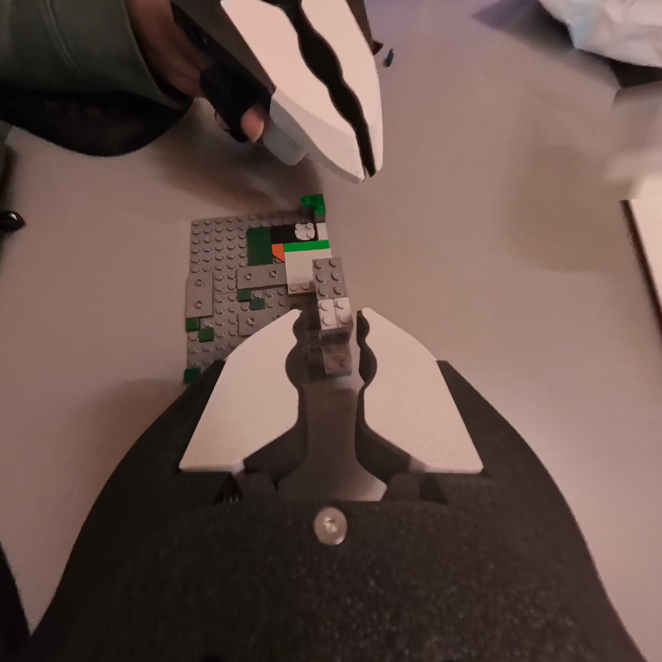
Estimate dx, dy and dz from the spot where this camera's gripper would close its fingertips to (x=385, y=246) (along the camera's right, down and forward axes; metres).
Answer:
(0.040, -0.053, 0.059)

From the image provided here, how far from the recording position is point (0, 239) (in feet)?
0.64

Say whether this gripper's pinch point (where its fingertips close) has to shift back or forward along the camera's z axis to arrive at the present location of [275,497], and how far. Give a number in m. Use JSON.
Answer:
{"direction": "back", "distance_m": 0.087}

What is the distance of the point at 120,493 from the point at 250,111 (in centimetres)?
17.2

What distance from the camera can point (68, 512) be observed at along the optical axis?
0.459ft

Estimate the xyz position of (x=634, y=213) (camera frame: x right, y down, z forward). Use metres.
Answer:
(0.236, -0.091, 0.216)

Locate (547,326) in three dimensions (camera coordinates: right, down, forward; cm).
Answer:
(14.4, -0.3, 18.5)

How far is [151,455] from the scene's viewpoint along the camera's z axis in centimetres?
6.5

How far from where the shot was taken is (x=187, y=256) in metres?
0.20

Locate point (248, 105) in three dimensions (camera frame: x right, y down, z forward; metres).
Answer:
(-0.043, -0.117, 0.144)

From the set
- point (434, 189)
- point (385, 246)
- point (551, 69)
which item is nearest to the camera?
point (385, 246)

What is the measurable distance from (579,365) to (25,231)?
15.21 inches

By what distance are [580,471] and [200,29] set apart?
28.5cm

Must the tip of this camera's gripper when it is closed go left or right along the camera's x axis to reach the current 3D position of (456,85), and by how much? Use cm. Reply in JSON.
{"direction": "right", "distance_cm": 12.3}

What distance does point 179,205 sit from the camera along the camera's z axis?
21.0 cm

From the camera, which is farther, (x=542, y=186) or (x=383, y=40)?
(x=383, y=40)

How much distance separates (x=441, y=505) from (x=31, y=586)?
0.648 feet

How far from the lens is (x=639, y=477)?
0.15 m

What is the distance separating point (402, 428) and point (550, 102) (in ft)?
1.21

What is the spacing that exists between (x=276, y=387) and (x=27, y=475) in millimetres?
165

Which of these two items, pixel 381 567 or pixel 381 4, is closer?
pixel 381 567

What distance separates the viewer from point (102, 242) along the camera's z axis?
19.7 centimetres

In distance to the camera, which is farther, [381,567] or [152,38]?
[152,38]

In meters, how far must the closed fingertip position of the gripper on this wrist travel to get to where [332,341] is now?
0.01

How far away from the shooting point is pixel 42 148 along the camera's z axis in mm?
226

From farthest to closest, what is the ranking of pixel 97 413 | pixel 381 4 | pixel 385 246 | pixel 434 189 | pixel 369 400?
pixel 381 4, pixel 434 189, pixel 385 246, pixel 97 413, pixel 369 400

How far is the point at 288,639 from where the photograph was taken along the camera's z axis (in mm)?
38
